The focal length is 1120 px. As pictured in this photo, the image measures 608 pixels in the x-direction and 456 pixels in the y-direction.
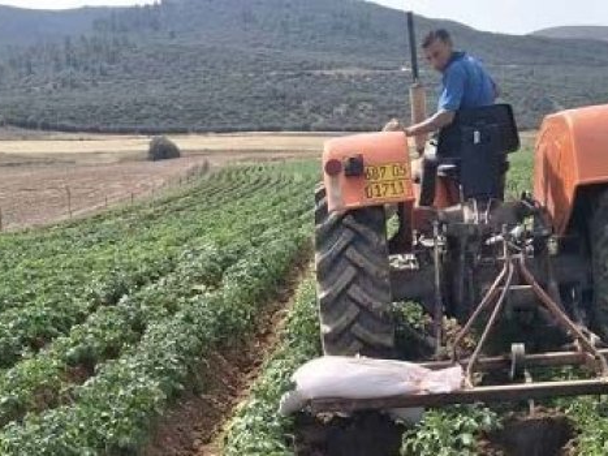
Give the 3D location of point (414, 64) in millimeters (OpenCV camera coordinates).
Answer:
(973, -1439, 9902)

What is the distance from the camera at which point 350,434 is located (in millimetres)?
7520

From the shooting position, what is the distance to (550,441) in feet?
24.8

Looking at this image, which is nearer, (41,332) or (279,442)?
(279,442)

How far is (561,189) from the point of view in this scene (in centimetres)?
895

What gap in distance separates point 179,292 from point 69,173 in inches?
1880

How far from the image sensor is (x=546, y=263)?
899 centimetres

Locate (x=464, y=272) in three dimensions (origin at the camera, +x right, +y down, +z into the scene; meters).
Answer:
(1.26, 0.35, 8.87)

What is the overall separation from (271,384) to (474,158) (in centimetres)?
237

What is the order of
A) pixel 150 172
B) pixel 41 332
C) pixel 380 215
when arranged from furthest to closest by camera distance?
pixel 150 172
pixel 41 332
pixel 380 215

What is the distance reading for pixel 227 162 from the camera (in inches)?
2696

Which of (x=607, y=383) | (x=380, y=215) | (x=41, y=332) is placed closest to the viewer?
(x=607, y=383)

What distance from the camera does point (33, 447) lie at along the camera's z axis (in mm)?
7468

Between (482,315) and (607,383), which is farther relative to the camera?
(482,315)

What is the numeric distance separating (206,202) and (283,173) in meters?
14.9

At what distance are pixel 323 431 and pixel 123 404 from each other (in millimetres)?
1746

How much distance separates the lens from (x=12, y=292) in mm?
15837

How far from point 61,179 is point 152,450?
50454mm

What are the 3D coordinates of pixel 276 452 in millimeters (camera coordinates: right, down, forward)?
(-176, 1438, 7163)

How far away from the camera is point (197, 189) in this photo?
46.7m

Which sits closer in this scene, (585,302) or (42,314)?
(585,302)

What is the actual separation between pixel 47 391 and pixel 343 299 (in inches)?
128

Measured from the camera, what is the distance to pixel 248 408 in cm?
843
